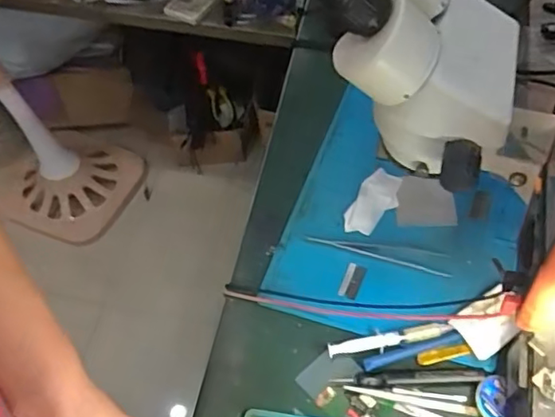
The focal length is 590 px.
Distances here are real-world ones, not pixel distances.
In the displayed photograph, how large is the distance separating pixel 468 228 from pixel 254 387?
0.281 meters

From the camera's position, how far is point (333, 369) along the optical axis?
0.553 metres

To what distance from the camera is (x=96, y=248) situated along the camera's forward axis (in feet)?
4.971

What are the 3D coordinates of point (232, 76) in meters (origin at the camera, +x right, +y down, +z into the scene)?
(-0.102, -0.328, 1.556)

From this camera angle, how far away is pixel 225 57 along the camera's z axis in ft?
5.063

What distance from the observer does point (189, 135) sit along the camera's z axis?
1.588 m

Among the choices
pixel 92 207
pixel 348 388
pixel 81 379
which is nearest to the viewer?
pixel 81 379

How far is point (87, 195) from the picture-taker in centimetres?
155.4

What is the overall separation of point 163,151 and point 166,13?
22.39 inches

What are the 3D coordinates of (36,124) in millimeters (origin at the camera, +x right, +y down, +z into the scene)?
(-536, -185, 1497)

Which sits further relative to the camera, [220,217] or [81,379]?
[220,217]

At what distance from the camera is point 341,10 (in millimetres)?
400

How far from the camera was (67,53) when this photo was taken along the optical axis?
162.8cm

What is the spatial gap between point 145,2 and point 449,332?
92.8 cm

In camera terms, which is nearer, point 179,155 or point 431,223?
point 431,223

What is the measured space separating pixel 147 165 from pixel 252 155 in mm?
279

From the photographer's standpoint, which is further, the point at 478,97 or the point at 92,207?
the point at 92,207

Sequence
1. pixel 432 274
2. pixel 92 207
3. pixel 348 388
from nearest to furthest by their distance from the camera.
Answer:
pixel 348 388 < pixel 432 274 < pixel 92 207

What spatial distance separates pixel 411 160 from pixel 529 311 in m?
0.172

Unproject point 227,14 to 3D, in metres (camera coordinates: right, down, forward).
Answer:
(-0.085, -0.360, 1.173)

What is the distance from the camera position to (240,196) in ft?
5.228

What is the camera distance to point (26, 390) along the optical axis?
1.299 ft

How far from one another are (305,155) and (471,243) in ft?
0.916
